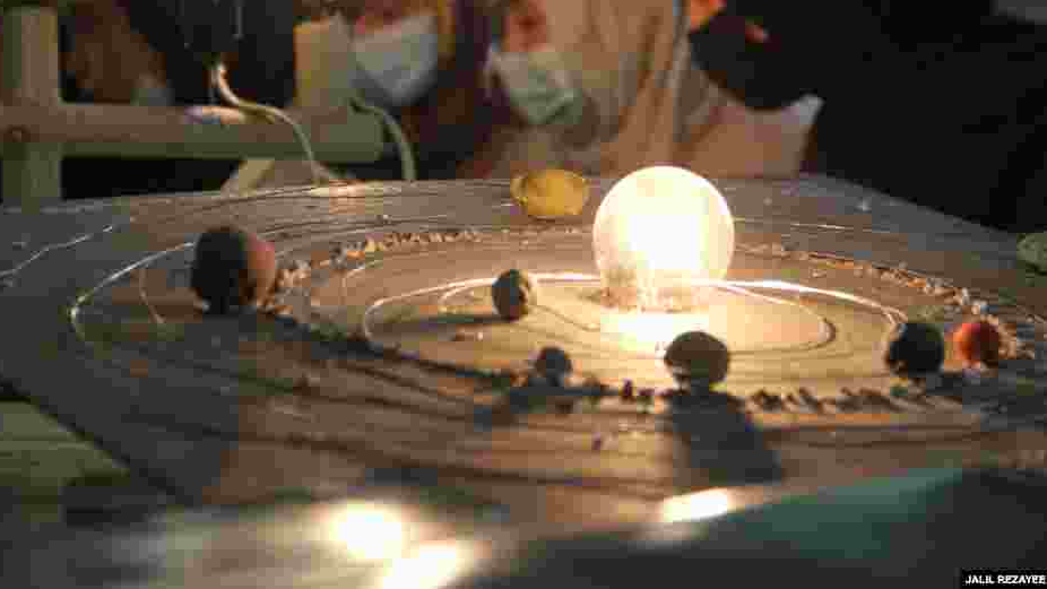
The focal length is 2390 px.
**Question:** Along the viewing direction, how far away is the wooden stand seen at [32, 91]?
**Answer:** 1.75 metres

